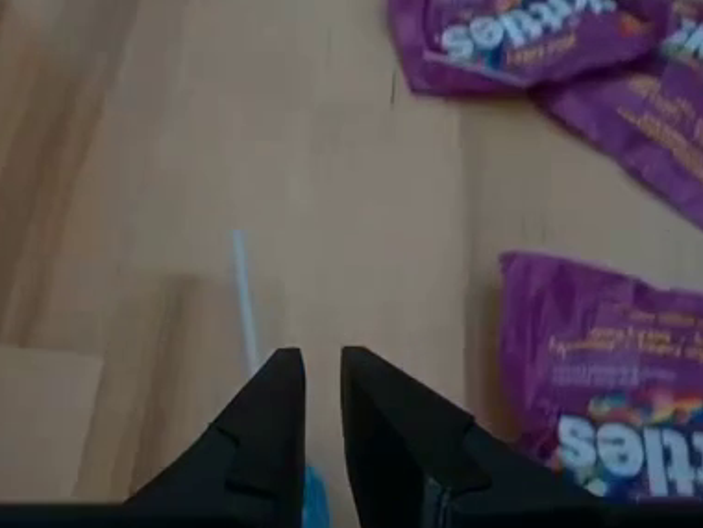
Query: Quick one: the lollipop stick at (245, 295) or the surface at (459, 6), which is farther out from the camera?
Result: The surface at (459, 6).
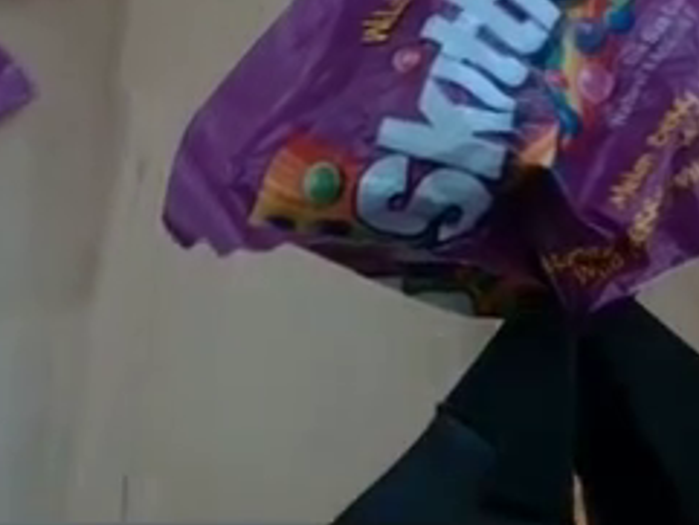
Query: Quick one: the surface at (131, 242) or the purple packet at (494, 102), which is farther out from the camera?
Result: The surface at (131, 242).
